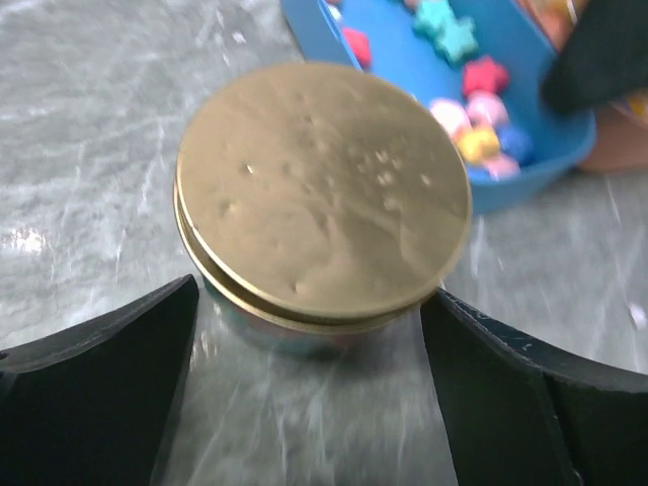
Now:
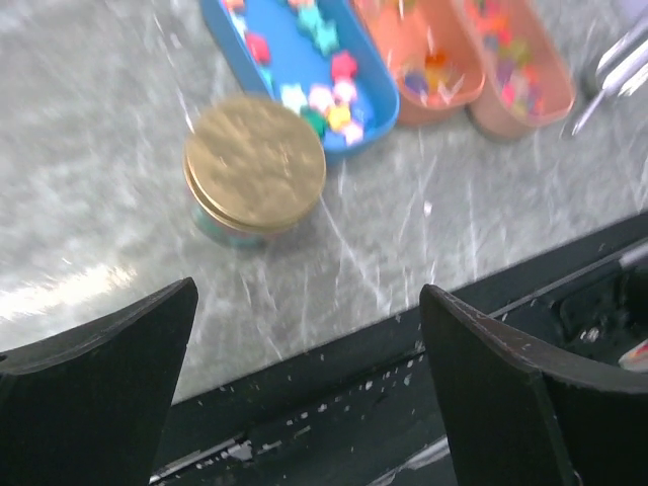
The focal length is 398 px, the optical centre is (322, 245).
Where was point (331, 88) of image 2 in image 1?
[464, 106]
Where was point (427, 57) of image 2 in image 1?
hidden
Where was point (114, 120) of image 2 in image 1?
[125, 129]
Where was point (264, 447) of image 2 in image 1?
out of view
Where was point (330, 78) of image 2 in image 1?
[462, 93]
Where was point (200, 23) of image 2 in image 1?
[278, 21]
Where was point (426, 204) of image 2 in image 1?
[635, 305]
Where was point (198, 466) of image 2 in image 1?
out of view
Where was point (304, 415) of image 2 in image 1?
out of view
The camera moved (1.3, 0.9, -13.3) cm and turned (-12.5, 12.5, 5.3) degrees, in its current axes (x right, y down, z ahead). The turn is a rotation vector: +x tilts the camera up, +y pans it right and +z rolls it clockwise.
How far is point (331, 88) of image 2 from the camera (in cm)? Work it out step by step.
Match in image 1: (464, 106)
Lens distortion: small
Corrected for the turn = (464, 106) rotated by (12.5, -12.5, -5.3) degrees = (364, -1)
Disparity in y = -1 - 88 = -89 px
Pixels from centre = -1 - 245 = -246 px
Depth = (focal length × move down - pixels from centre × move ahead) / disparity = (398 × 0.9 - (-246) × (-13.3)) / (-89) = (358.2 - 3271.8) / (-89) = -2913.6 / (-89) = 32.7 cm
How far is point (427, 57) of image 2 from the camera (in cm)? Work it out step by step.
Match in image 1: hidden, so can't triangulate
Depth by eye ≈ 37.3 cm
